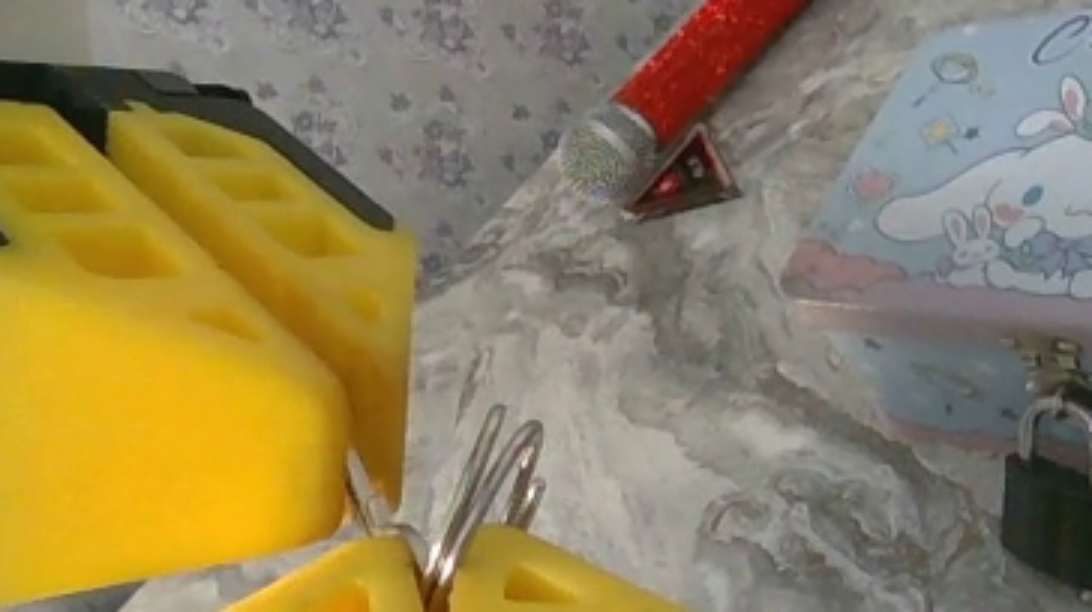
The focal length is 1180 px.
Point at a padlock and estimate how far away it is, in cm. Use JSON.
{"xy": [1060, 514], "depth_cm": 31.7}
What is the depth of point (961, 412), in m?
0.364
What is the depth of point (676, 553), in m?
0.427
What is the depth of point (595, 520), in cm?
46.6
